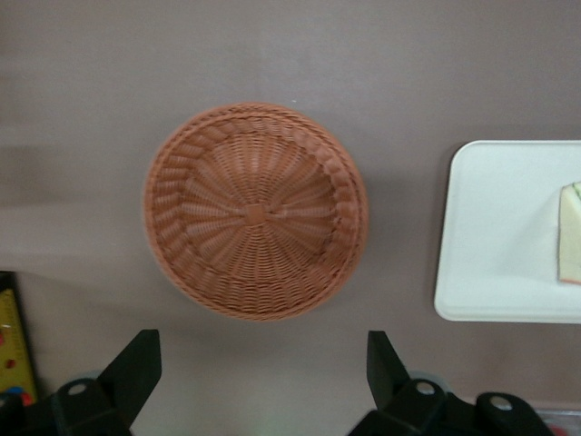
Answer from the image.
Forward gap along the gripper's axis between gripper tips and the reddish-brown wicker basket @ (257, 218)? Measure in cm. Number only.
34.1

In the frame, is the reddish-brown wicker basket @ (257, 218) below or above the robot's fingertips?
above

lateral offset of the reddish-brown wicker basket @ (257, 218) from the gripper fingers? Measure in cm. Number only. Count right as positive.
-3.6

